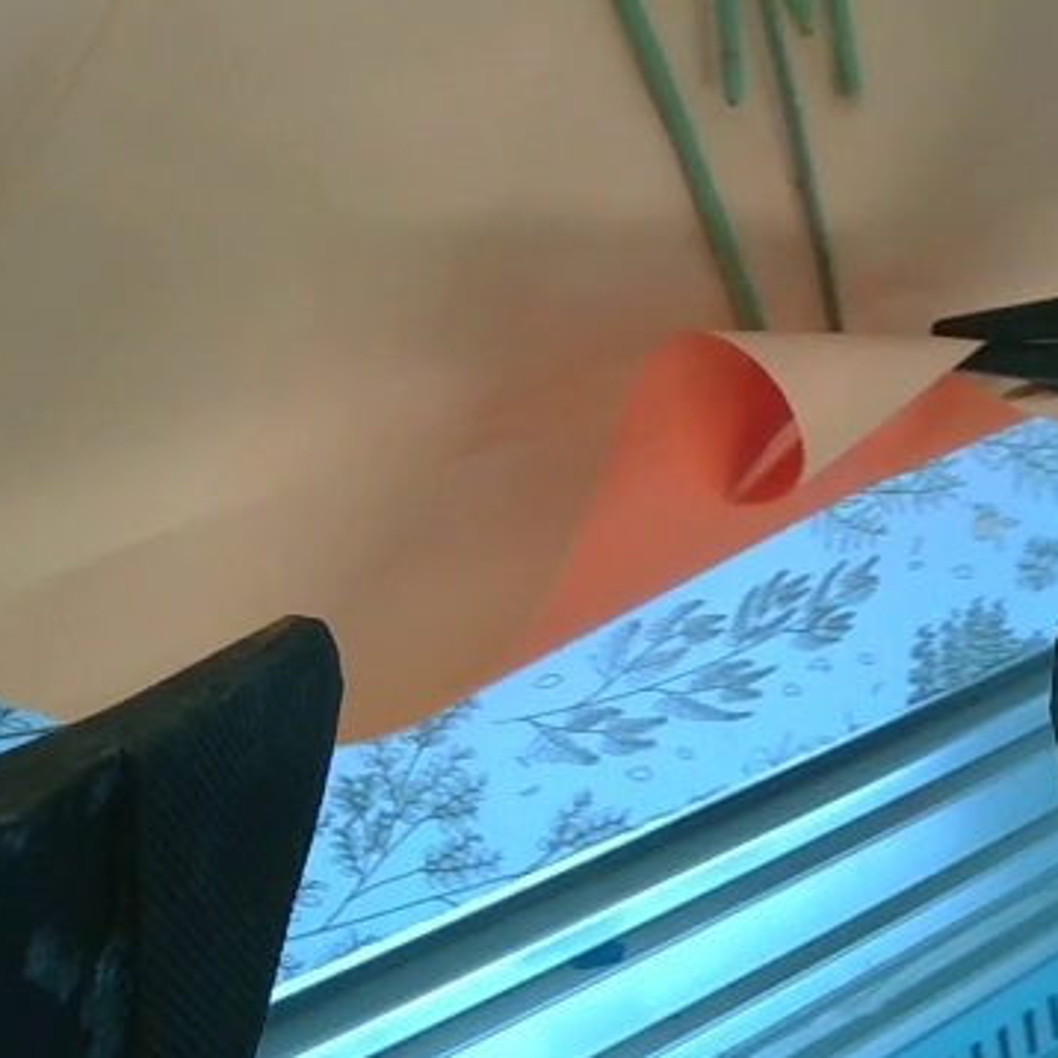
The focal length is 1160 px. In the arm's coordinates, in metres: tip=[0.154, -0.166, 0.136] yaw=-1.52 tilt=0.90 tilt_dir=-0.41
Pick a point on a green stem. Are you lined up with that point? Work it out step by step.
Green stem: pixel (642, 36)
Going straight down, the gripper lands at: (420, 537)
Offset right in the image ~ 0.052 m
Offset up in the image ~ 0.114 m
Image right, in the arm's axes = (cos(yaw), sin(yaw)) = (cos(-1.52), sin(-1.52)) = (0.051, -0.999)
Image up, in the arm's axes = (-sin(yaw), cos(yaw)) = (0.999, 0.051)
Move = offset right * image right + offset up * image up = 0.052 * (0.051, -0.999) + 0.114 * (0.999, 0.051) = (0.117, -0.046) m
New position = tip + move = (0.154, -0.166) + (0.117, -0.046) = (0.271, -0.212) m
Distance to move = sqrt(0.117**2 + (-0.046)**2) = 0.126 m
Lined up (within 0.02 m)? 0.126 >= 0.02, so no
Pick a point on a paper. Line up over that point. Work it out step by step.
Paper: pixel (229, 258)
Going straight down, the gripper lands at: (420, 537)
Offset right in the image ~ -0.039 m
Offset up in the image ~ 0.059 m
Image right, in the arm's axes = (cos(yaw), sin(yaw)) = (cos(-1.52), sin(-1.52)) = (0.051, -0.999)
Image up, in the arm's axes = (-sin(yaw), cos(yaw)) = (0.999, 0.051)
Move = offset right * image right + offset up * image up = -0.039 * (0.051, -0.999) + 0.059 * (0.999, 0.051) = (0.057, 0.042) m
New position = tip + move = (0.154, -0.166) + (0.057, 0.042) = (0.211, -0.124) m
Distance to move = sqrt(0.057**2 + 0.042**2) = 0.071 m
Lined up before the move (within 0.02 m)? 0.071 >= 0.02, so no
